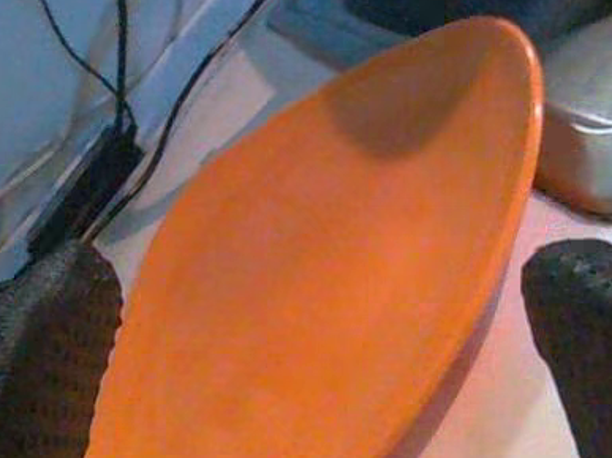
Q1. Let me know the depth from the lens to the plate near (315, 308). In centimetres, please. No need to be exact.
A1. 23

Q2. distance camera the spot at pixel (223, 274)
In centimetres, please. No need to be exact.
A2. 30

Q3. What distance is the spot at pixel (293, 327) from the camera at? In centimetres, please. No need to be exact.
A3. 24

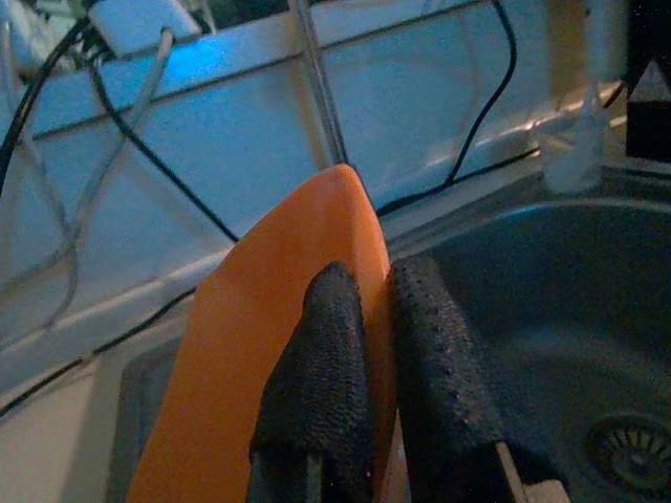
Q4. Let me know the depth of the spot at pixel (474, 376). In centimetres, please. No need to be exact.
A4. 6

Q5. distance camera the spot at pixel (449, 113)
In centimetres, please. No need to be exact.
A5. 51

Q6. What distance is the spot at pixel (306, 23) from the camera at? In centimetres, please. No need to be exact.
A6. 37

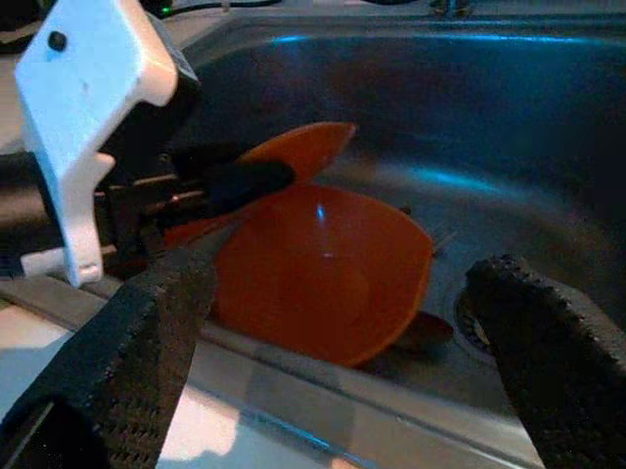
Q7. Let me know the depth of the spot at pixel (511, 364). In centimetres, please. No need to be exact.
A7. 9

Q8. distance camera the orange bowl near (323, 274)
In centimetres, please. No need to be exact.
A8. 40

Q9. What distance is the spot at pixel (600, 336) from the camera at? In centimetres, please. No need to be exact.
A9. 6

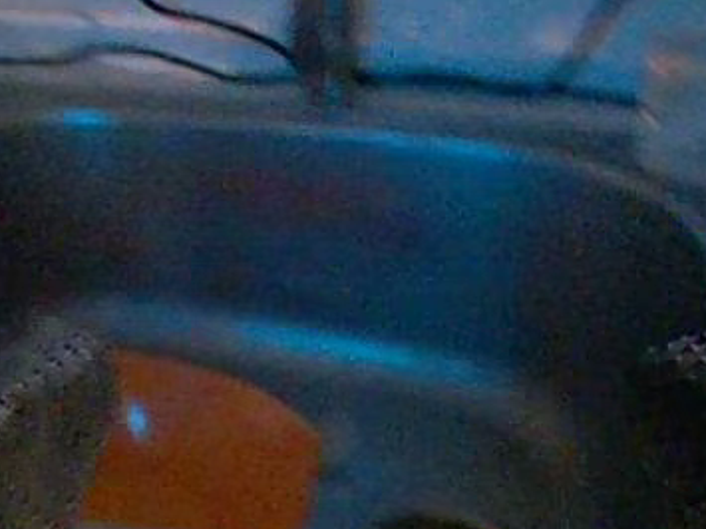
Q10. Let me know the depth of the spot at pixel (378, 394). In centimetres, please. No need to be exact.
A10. 55

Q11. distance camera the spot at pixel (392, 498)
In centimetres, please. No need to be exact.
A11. 49

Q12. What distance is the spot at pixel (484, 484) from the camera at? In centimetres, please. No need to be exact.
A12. 50

